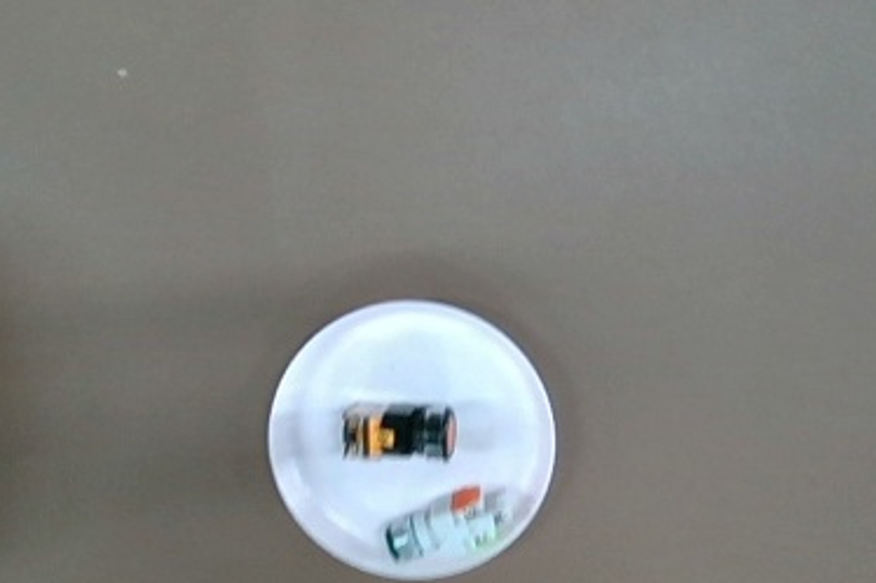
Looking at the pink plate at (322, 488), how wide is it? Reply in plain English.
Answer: Edge to edge, the pink plate at (322, 488) spans 186mm.
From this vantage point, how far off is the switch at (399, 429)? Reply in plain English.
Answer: From where the picture was taken, the switch at (399, 429) is about 570mm away.
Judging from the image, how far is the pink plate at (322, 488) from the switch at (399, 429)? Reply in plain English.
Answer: Taking depth into account, the pink plate at (322, 488) and the switch at (399, 429) are 76mm apart.
